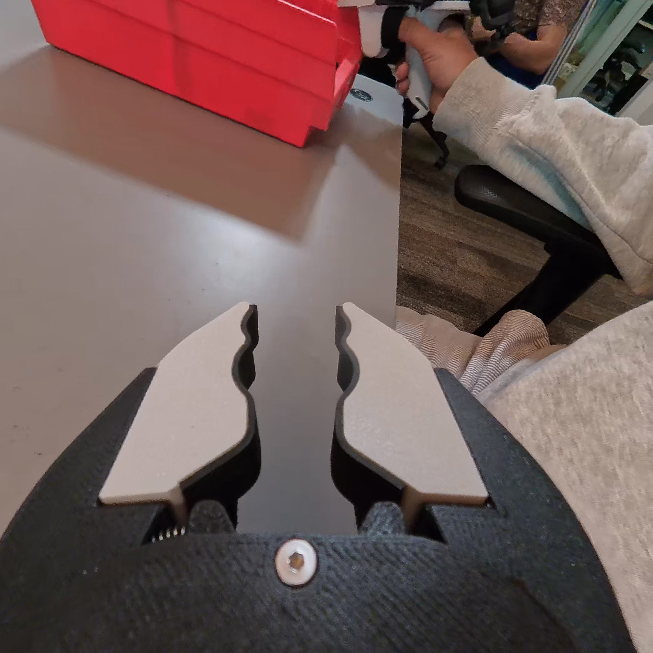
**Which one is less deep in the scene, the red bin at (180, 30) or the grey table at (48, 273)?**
the grey table

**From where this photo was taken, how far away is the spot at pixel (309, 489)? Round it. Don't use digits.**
seven inches

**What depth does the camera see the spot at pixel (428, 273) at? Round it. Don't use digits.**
sixty inches

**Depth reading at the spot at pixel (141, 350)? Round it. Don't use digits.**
seven inches

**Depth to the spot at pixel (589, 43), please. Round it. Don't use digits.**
one hundred thirty-five inches

